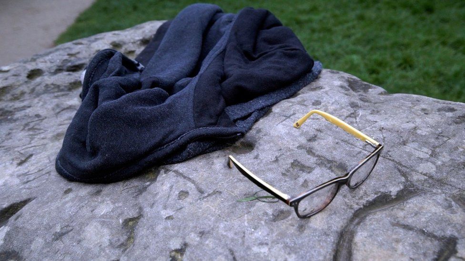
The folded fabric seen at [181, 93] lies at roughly 73.0cm from the camera.
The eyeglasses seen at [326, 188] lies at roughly 55.6cm from the camera.
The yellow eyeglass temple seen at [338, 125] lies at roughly 65.7cm from the camera.
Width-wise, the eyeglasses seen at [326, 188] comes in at 12.9cm.
